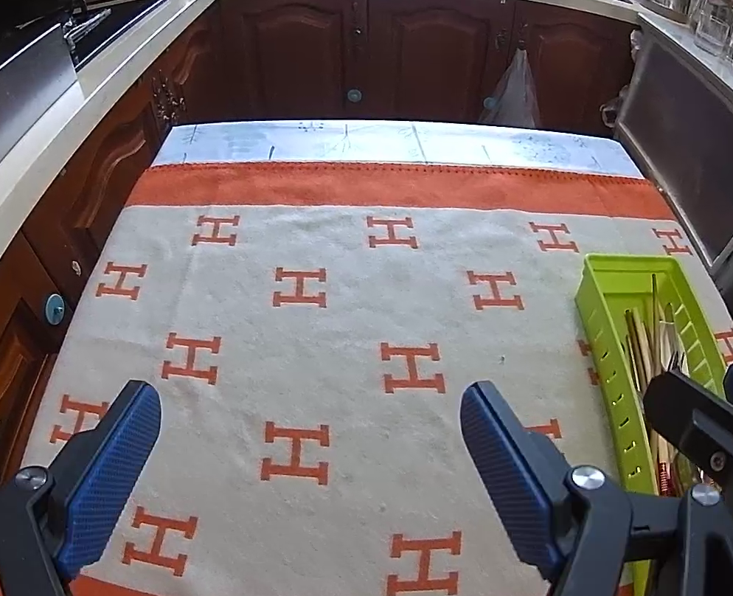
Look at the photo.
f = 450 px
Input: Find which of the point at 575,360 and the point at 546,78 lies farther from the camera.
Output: For the point at 575,360 versus the point at 546,78, the deeper object is the point at 546,78.
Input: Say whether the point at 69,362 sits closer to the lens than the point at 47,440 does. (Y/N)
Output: N.
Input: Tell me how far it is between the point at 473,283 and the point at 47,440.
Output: The Euclidean distance from the point at 473,283 to the point at 47,440 measures 38.7 centimeters.
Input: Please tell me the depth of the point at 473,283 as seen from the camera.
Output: The distance between the lens and the point at 473,283 is 40.3 centimeters.
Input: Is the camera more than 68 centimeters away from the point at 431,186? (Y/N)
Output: N.
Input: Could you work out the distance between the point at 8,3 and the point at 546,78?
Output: The actual distance between the point at 8,3 and the point at 546,78 is close to 123.0 centimeters.
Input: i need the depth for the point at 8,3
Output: The camera is separated from the point at 8,3 by 44.5 centimeters.
